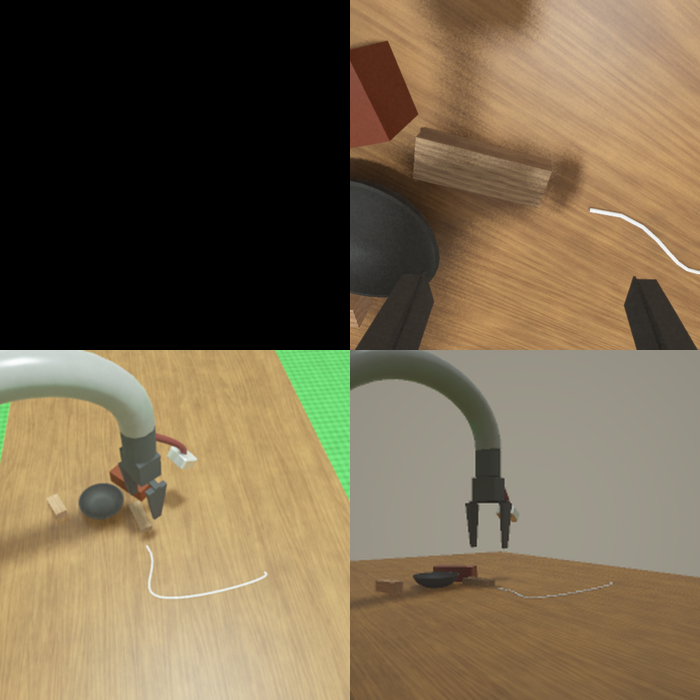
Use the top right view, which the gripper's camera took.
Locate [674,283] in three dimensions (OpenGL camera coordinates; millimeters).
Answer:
(127, -93, -237)

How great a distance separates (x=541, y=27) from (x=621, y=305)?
0.24 m

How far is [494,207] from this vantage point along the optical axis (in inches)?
7.92

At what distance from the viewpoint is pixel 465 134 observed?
6.78 inches

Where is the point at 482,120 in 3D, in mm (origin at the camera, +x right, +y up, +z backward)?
(-25, 32, -167)

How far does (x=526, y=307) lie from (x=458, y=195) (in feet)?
0.45

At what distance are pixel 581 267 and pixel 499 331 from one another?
12.3cm

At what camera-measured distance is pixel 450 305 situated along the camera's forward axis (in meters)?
0.27

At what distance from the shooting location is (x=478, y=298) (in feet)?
0.84

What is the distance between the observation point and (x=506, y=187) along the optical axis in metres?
0.17

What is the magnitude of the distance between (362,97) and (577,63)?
10.5 centimetres

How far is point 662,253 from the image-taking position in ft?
0.72

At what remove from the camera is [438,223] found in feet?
0.69

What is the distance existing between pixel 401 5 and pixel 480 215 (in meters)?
0.14

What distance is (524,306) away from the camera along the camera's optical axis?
261 millimetres

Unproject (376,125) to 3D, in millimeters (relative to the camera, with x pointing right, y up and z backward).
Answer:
(-69, 23, -131)

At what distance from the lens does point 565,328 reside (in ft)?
0.91
